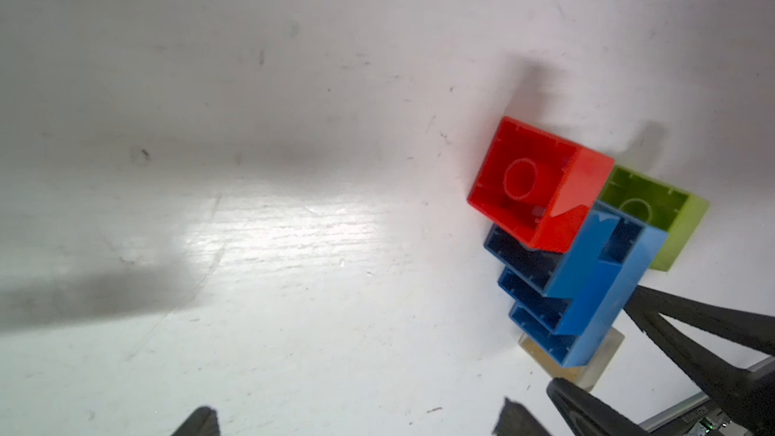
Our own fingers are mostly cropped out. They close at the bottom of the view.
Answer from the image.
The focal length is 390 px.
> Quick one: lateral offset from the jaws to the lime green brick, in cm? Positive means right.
+12.2
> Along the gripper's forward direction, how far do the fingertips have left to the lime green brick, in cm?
7.2
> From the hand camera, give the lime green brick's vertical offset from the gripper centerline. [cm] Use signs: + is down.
-1.8
